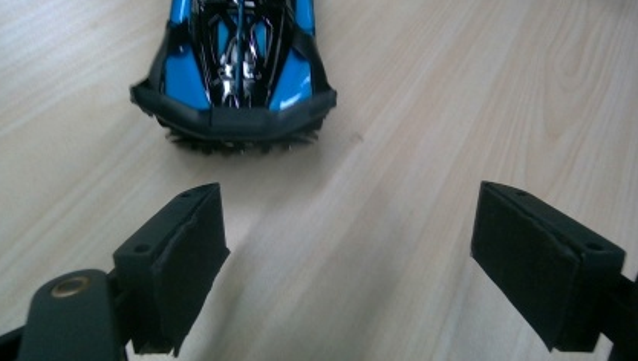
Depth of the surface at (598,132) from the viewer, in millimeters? Approximately 176 mm.
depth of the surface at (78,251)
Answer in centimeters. That's 11.5 cm.
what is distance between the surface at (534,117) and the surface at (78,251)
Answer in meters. Straight line: 0.215 m.
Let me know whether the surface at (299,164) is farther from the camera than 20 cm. No.
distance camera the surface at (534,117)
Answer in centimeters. 17.4 cm.
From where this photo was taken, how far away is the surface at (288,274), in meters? Looks like 0.122 m.
